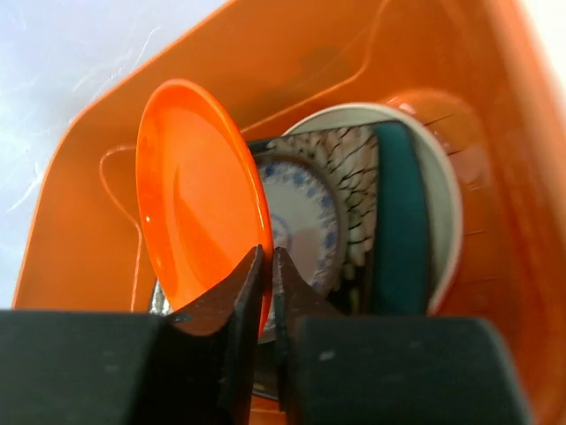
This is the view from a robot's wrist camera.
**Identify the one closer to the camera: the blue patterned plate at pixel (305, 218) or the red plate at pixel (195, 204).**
the red plate

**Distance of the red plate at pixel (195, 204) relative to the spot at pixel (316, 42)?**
roughly 150 mm

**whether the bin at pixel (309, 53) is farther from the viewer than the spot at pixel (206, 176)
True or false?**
true

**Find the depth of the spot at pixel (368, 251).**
roughly 217 mm

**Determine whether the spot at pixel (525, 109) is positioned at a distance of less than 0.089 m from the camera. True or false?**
false

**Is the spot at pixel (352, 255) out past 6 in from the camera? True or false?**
true

